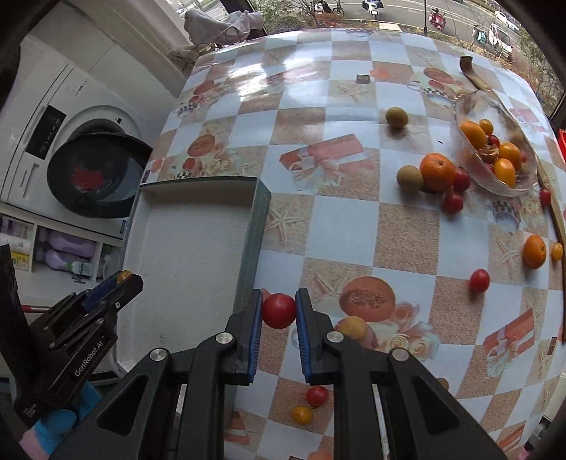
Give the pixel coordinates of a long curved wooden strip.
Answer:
(472, 76)

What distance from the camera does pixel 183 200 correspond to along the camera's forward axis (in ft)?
0.91

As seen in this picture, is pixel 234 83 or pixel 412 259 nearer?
pixel 412 259

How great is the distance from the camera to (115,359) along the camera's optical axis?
0.24 m

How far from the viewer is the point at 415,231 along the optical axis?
17.7cm

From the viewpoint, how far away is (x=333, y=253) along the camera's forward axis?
7.91 inches

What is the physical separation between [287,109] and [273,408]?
0.37 meters

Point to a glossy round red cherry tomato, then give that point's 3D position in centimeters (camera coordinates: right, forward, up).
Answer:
[279,310], at (0.1, 10.3, -3.4)

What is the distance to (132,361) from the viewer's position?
0.26 metres

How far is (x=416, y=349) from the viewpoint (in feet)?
0.51

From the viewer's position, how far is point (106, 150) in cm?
44.9

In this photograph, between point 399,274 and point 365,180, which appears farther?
point 365,180

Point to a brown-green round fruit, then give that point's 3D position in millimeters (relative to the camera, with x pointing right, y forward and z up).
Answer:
[410,179], at (122, 167, 57)

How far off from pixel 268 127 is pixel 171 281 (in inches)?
9.35

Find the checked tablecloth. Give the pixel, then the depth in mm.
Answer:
[339,219], 205 mm

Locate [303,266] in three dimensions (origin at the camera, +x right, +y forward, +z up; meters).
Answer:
(0.025, 0.208, -0.024)

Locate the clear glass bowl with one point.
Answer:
(471, 166)

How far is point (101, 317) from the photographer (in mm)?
116

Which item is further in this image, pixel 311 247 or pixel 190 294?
pixel 190 294

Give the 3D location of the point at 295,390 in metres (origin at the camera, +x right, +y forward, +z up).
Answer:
(0.018, 0.184, -0.151)

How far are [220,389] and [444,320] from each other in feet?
0.66
